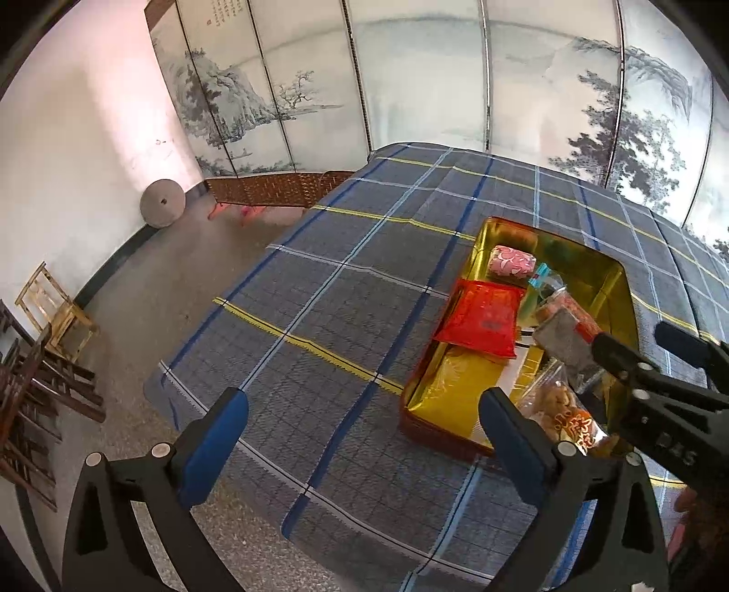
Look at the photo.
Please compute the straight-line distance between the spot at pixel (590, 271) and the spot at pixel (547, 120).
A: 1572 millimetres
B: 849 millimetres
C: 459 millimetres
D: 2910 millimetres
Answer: B
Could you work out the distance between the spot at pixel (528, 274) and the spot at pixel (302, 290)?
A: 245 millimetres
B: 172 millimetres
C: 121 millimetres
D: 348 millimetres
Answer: A
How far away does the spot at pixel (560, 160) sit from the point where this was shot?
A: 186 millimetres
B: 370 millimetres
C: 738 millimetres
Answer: C
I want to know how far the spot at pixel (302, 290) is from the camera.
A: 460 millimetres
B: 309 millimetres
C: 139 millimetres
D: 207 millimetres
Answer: B
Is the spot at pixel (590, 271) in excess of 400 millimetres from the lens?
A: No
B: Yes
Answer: A
